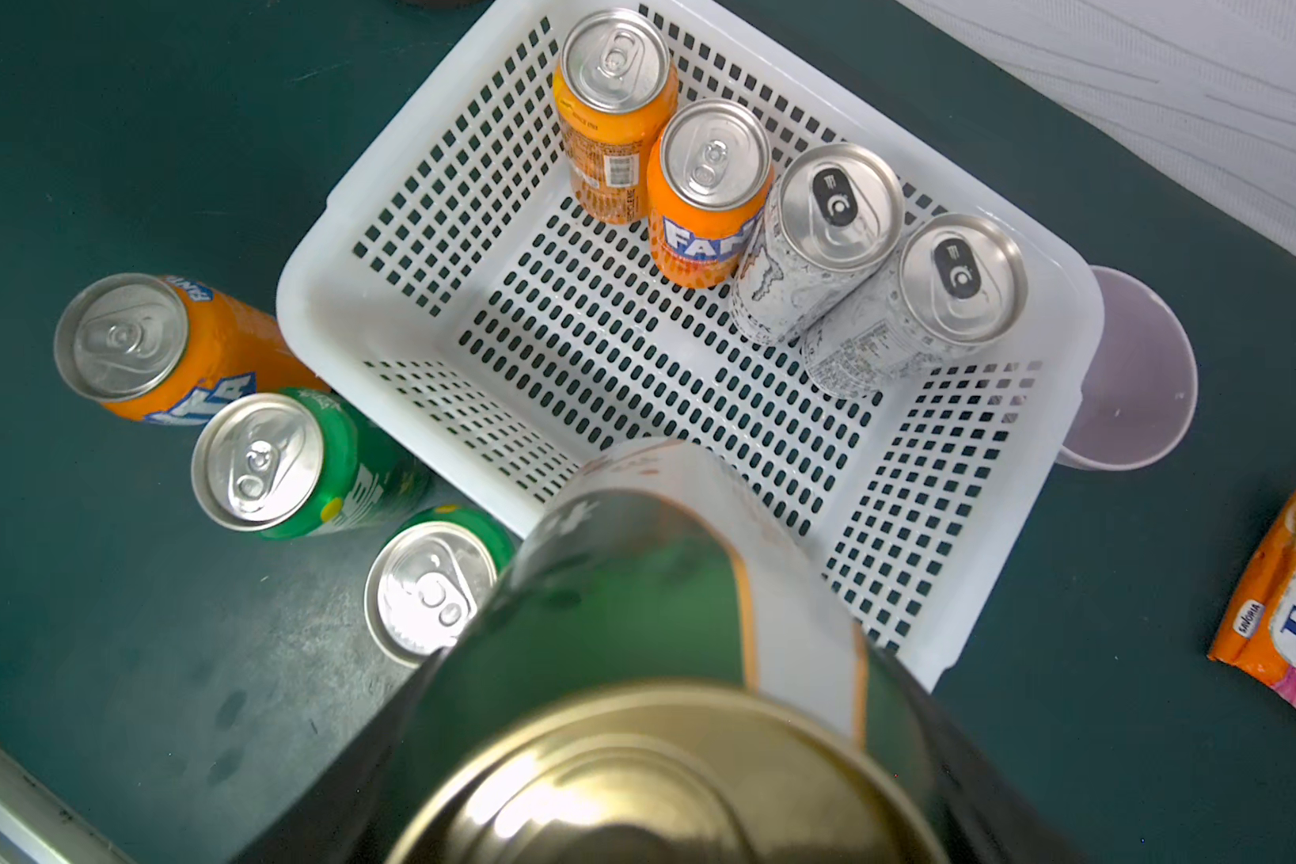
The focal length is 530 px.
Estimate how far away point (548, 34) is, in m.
0.30
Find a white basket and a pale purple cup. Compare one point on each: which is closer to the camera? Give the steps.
White basket: pixel (299, 302), depth ≈ 25.1 cm
Pale purple cup: pixel (1130, 373), depth ≈ 34.3 cm
Comparison: 25.1 < 34.3
Closer: white basket
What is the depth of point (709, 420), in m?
0.36
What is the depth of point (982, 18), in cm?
41.3
